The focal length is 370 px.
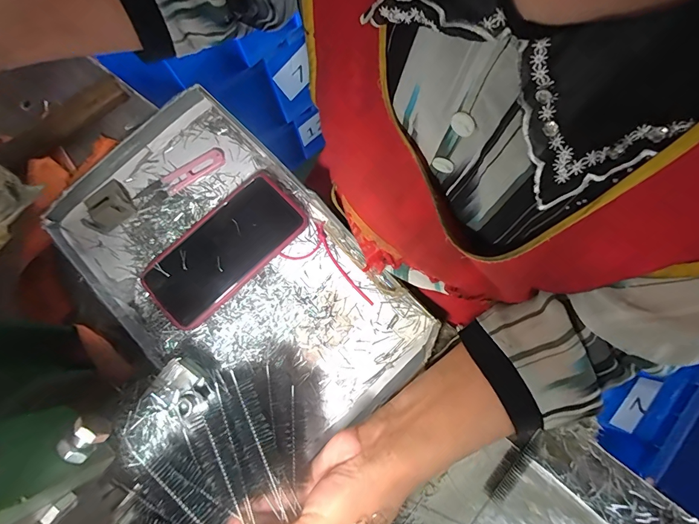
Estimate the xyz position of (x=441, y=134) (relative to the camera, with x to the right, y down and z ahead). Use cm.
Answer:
(4.9, -6.7, 19.6)

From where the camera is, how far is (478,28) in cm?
13.7

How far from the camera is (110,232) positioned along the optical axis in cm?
38.8

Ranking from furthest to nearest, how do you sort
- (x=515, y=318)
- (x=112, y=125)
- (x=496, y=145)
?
1. (x=112, y=125)
2. (x=515, y=318)
3. (x=496, y=145)

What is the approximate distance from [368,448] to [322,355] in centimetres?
12.2

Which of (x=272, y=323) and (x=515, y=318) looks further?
(x=272, y=323)

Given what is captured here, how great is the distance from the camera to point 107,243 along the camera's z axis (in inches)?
15.25

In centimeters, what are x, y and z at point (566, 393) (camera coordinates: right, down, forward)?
(14.1, 8.5, 24.0)

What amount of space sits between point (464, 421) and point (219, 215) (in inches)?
11.12

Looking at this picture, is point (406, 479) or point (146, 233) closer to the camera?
point (406, 479)

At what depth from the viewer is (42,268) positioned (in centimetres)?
39.2

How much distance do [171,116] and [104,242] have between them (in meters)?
0.151

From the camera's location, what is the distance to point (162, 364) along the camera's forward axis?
336mm

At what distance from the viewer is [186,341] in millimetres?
348

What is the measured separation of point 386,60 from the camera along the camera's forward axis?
18.4 centimetres

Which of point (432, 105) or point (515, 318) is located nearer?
point (432, 105)

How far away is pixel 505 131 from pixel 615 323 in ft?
0.479

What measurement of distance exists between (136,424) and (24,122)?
0.378 meters

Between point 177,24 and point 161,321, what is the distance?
0.836 ft

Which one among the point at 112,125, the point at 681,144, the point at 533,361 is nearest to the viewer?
the point at 681,144

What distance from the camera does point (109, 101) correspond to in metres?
0.397

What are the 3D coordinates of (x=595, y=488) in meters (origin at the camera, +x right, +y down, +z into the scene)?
(0.218, 0.201, 0.329)

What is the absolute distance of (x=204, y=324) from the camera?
35.6 cm
